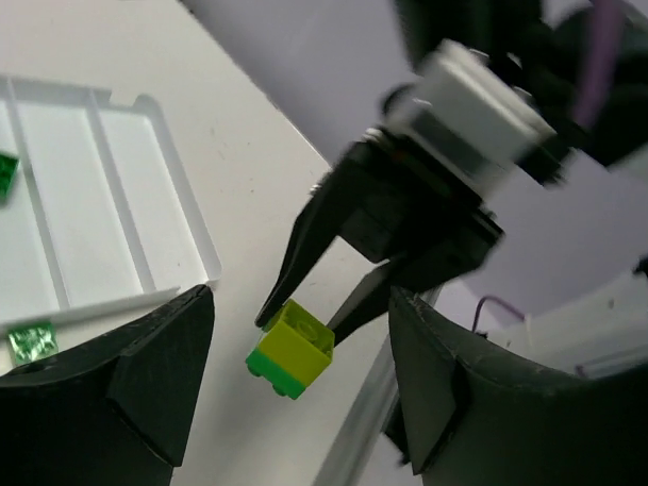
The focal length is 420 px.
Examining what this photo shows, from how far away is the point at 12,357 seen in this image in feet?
1.114

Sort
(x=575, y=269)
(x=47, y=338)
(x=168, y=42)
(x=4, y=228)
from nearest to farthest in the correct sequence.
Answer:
(x=47, y=338), (x=4, y=228), (x=168, y=42), (x=575, y=269)

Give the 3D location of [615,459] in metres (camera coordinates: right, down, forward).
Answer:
(0.029, 0.022, 0.042)

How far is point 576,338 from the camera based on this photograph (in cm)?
42.7

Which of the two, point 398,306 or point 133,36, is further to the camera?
point 133,36

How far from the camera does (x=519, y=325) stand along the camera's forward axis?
494 mm

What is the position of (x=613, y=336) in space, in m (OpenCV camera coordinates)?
(0.278, 0.090, 0.402)

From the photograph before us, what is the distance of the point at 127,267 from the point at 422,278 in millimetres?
347

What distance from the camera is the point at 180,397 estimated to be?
4.44 inches

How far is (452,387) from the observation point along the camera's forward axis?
0.080 m

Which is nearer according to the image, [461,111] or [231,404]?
[461,111]

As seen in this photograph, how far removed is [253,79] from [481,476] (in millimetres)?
830

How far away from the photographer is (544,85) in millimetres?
219

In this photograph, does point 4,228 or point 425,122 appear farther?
point 4,228

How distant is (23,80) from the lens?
0.432 m

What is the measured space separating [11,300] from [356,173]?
348 mm

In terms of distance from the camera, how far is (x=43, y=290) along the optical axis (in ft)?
1.242

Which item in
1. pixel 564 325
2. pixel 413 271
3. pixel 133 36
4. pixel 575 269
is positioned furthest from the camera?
pixel 575 269

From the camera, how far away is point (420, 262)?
20.3cm

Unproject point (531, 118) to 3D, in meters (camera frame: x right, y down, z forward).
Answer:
(0.067, -0.040, 0.135)

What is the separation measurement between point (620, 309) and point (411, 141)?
1.117 feet

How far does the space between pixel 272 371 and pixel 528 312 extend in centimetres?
73.7

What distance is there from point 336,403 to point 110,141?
42.8cm
